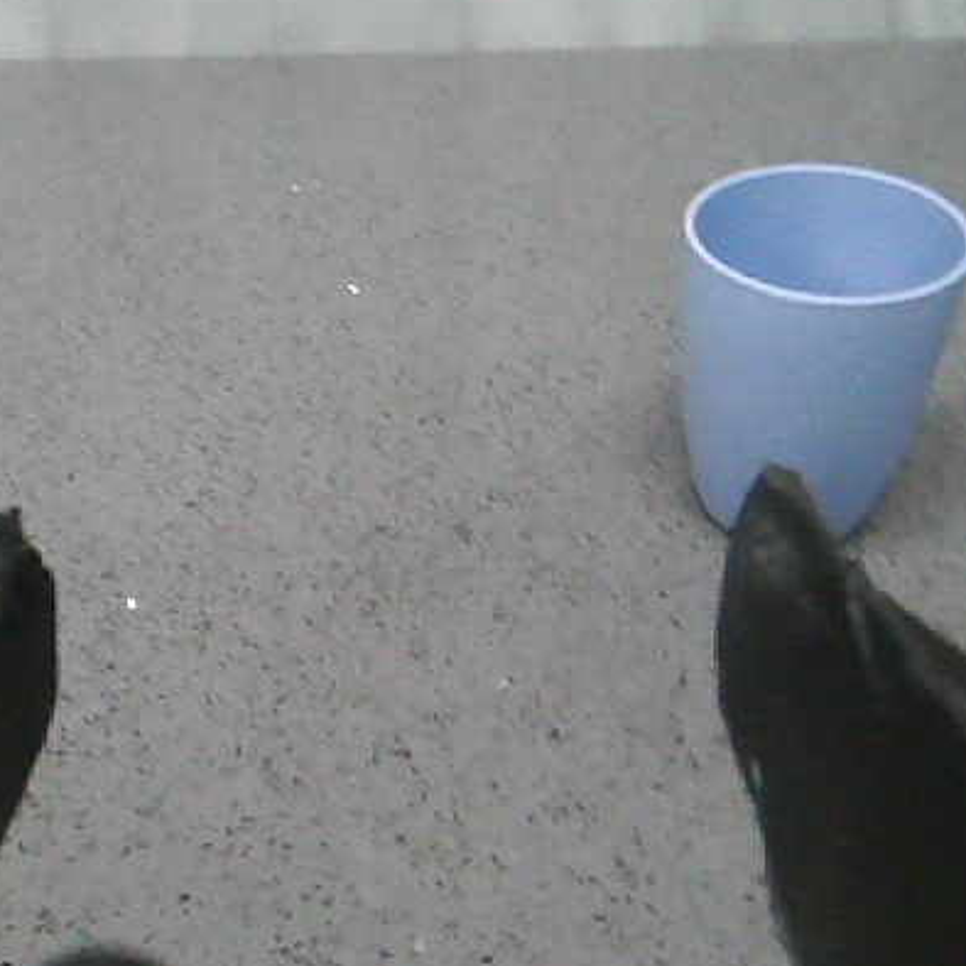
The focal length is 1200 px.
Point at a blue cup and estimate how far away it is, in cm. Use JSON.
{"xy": [825, 270], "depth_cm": 38.4}
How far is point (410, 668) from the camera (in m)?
0.353
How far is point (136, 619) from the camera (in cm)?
37.6
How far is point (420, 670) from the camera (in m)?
0.352
